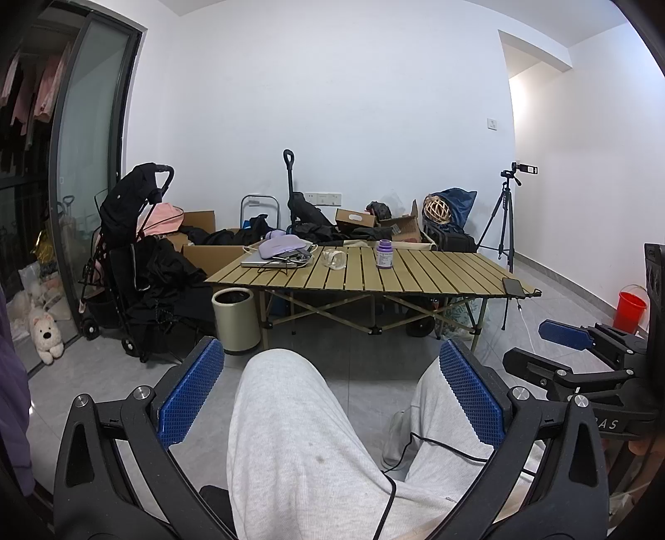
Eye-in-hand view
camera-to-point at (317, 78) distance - 1.45 m
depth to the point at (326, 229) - 1.32 m
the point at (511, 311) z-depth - 1.47 m
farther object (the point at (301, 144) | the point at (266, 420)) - The point at (301, 144)
